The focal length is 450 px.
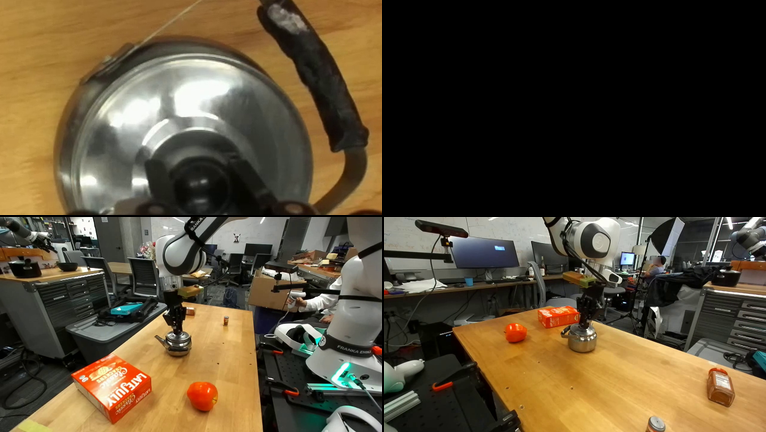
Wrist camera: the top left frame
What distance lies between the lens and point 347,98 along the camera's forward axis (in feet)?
0.70

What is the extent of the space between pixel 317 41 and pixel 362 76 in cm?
8.7

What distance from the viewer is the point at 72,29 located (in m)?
0.24

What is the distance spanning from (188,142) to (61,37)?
0.11m

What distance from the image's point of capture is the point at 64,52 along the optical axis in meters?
0.24

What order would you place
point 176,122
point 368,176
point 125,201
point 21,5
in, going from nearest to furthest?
point 125,201 < point 176,122 < point 21,5 < point 368,176

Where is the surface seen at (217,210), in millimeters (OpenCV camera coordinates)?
(9, 38, 167)

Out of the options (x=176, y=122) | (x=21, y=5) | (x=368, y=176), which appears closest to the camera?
(x=176, y=122)

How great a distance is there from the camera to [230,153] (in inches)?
6.74

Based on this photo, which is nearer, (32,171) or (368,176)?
(32,171)

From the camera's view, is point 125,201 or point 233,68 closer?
point 125,201

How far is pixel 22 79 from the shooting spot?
236 mm

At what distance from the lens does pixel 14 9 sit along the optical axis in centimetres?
23.3

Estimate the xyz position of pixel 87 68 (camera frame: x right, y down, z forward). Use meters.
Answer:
(-0.057, -0.021, 0.244)

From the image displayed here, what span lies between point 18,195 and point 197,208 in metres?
0.13

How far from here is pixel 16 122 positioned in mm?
238

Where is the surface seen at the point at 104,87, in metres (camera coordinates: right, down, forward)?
(-0.034, -0.008, 0.175)

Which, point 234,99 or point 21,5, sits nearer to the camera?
point 234,99

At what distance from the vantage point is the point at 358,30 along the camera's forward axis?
0.28 meters

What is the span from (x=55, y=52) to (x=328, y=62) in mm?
136

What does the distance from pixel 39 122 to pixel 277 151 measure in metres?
0.13

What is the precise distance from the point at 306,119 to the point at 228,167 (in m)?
0.12

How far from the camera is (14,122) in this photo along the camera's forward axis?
237 mm
